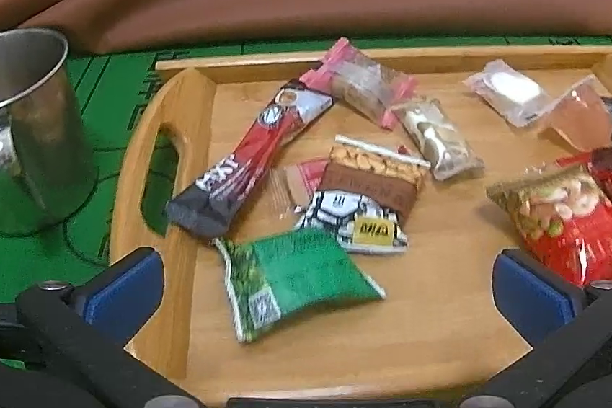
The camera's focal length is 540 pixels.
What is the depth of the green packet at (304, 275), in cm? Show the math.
Real size ≈ 5.7 cm
Edges: (227, 294), (354, 264)
Size in the image = sqrt((354 - 227)^2 + (294 - 264)^2) = 130 px
Depth = focal length * real size / size in the image = 540 * 5.7 / 130 = 23.7 cm
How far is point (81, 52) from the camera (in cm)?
43.4
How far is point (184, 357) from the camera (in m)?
0.205
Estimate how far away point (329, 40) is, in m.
0.451
